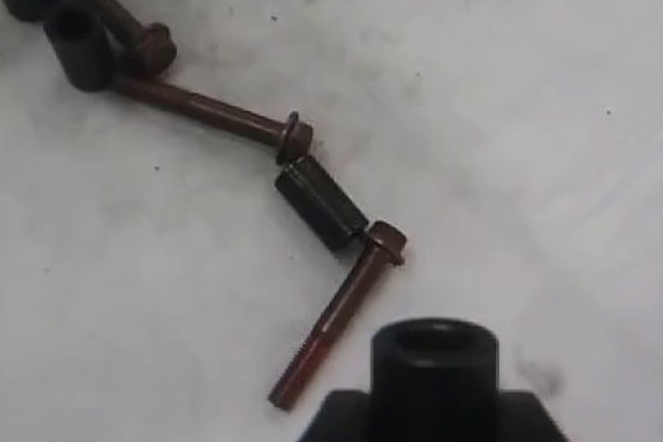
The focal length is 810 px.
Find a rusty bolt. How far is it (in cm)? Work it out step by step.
Pixel: (291, 138)
Edges: (155, 81), (309, 147)
Apparent size = √((309 - 155)² + (147 - 81)²) = 168 px
Physical size ≈ 5.9 cm
Distance from the camera = focal length · physical size / apparent size = 810 · 5.9 / 168 = 28.4 cm
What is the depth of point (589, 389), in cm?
31.0
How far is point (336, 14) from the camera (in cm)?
32.6
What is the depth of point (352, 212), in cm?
29.4
